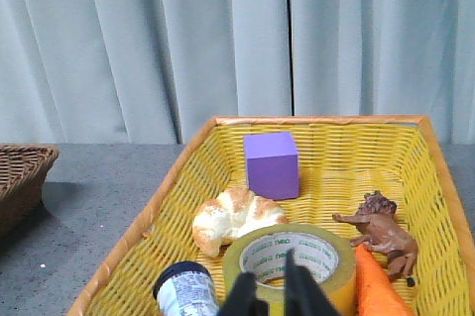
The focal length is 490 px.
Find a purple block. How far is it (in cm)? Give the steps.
Location: (270, 163)
Edges: (246, 168), (299, 164)
Size in the image = √((299 - 246)² + (168 - 164)²) = 53 px
Actual size ≈ 6.0 cm
Depth = focal length × actual size / size in the image = 490 × 6.0 / 53 = 55.5 cm
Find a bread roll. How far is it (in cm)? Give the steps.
Location: (232, 217)
Edges: (193, 237), (267, 199)
Size in the image = √((267 - 193)² + (237 - 199)²) = 83 px
Actual size ≈ 8.6 cm
Depth = focal length × actual size / size in the image = 490 × 8.6 / 83 = 50.8 cm
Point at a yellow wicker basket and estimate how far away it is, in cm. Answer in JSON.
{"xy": [451, 203], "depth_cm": 44.0}
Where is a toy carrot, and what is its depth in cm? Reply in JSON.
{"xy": [386, 303], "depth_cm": 35.9}
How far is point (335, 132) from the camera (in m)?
0.625
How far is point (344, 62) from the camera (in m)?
0.725
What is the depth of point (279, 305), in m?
0.357
